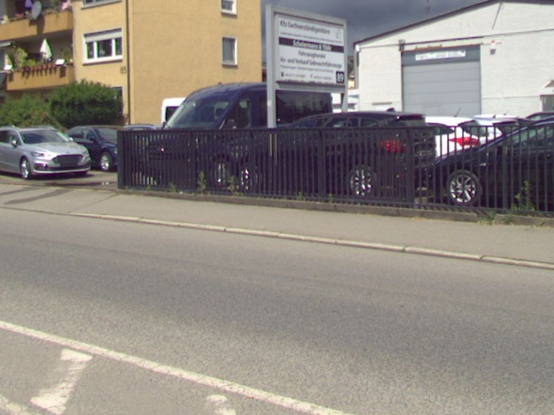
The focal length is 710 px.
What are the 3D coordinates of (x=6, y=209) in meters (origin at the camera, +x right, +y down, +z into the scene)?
(-5.53, 0.03, 14.58)

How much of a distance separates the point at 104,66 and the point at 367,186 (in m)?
25.0

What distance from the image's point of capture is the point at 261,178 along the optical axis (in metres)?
13.3

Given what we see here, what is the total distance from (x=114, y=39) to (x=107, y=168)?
44.2ft

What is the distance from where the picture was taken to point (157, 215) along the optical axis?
493 inches

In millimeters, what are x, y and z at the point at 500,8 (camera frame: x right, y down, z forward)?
(9844, -8466, 30745)

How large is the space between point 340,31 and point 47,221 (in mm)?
7215

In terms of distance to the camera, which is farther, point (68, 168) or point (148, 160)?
point (68, 168)

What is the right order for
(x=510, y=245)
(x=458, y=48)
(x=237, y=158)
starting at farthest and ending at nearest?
(x=458, y=48)
(x=237, y=158)
(x=510, y=245)

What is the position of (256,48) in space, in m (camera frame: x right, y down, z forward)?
(-1.21, -8.82, 39.96)

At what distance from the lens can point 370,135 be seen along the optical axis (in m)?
11.9

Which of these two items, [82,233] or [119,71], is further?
[119,71]

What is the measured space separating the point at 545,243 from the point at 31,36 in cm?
3395

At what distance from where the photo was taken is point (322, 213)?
39.4 feet

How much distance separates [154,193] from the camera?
48.4 feet

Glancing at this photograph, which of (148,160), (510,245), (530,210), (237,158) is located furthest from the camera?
(148,160)

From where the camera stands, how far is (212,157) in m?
13.9

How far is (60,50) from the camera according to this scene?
38.4 meters

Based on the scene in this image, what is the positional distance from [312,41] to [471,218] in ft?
18.4

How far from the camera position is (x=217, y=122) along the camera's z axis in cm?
1609

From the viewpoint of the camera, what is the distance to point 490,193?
37.9 ft

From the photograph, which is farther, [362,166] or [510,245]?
[362,166]

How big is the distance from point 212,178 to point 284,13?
3.46 meters
